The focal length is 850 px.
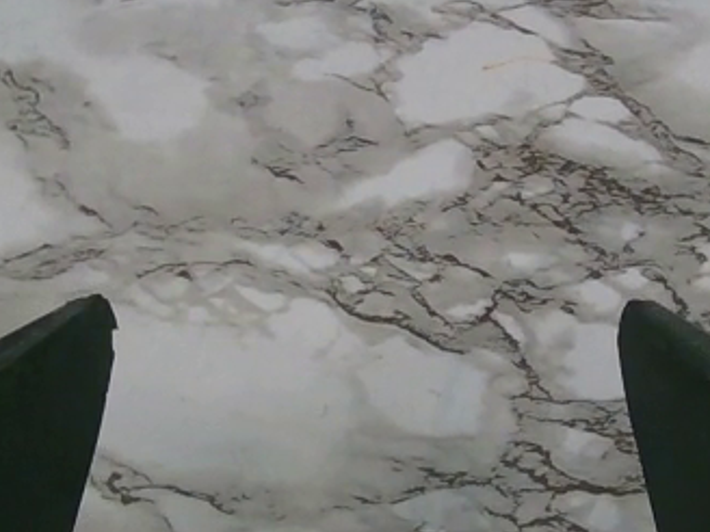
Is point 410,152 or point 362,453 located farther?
point 410,152

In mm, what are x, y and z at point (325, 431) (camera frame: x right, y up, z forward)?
(-7, -39, 206)

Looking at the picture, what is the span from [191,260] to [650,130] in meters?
0.14

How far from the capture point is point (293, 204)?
238mm

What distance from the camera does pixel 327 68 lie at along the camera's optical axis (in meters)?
0.26

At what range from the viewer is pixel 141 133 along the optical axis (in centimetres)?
25.3

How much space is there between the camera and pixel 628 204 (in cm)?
23.2

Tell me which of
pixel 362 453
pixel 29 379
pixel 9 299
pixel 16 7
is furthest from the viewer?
pixel 16 7

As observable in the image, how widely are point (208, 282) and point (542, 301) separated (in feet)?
0.29

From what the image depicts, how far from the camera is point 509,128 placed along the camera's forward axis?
0.809 ft

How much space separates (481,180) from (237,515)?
0.11m

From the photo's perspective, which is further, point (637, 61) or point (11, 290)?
point (637, 61)

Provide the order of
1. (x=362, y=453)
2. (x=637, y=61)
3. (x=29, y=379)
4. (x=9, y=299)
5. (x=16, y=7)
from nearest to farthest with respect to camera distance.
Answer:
(x=29, y=379), (x=362, y=453), (x=9, y=299), (x=637, y=61), (x=16, y=7)

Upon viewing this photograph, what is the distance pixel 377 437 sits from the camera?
204mm

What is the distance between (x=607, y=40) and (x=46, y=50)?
0.18 metres

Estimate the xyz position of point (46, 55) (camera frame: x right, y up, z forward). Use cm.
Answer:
(-9.8, 6.7, 27.1)

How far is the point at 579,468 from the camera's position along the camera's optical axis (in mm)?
198

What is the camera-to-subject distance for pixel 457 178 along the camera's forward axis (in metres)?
0.24

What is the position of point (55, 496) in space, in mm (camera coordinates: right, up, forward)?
(-44, -34, 130)

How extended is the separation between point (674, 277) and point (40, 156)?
18.2cm

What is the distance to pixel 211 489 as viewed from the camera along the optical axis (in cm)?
20.1

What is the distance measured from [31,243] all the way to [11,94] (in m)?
0.06

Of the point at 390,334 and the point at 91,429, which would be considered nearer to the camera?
the point at 91,429
